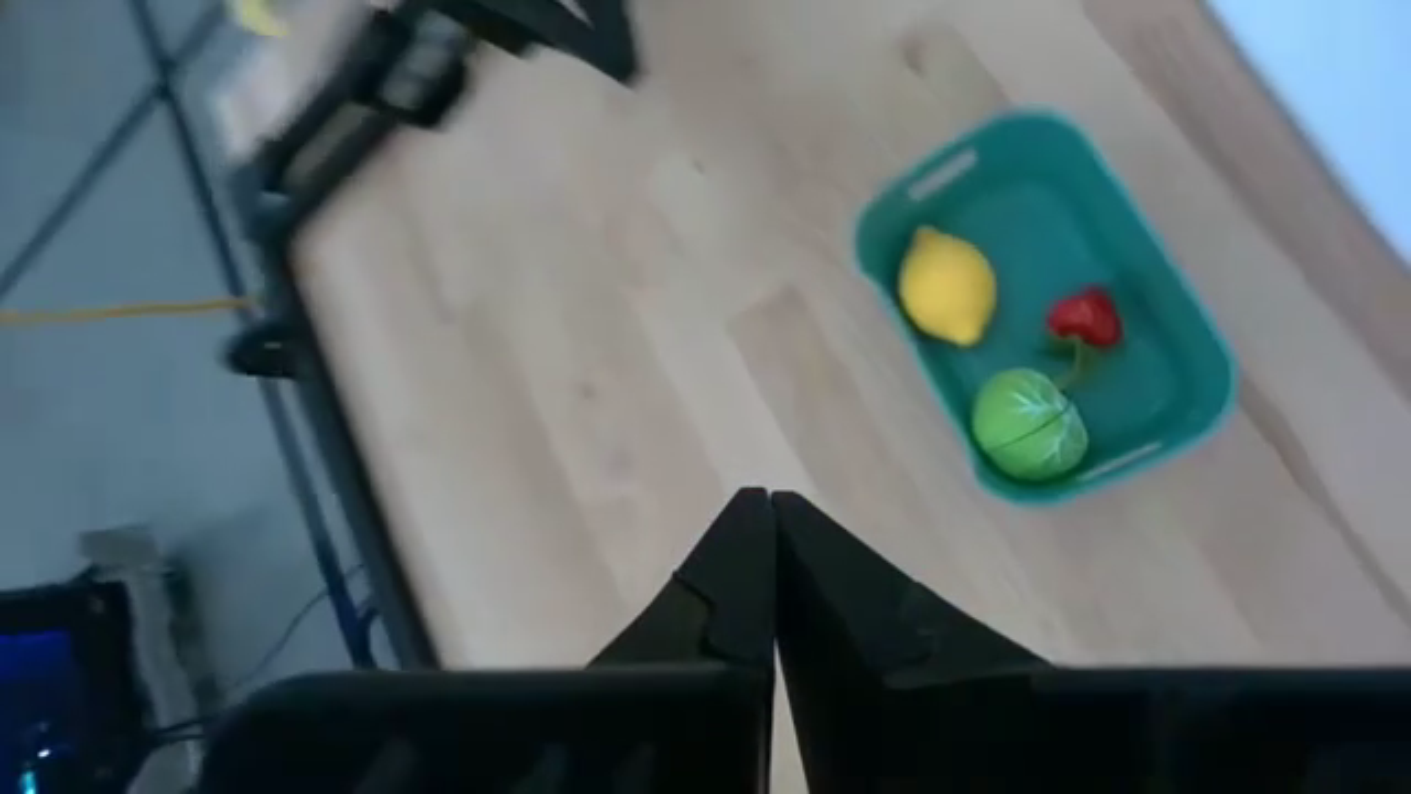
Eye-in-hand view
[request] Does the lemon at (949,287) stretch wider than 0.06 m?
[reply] No
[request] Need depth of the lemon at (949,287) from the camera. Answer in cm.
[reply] Somewhere near 31.0 cm.
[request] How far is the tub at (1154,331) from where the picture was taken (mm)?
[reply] I'd say 309 mm.
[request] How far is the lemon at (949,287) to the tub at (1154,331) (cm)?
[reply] ~9.2 cm
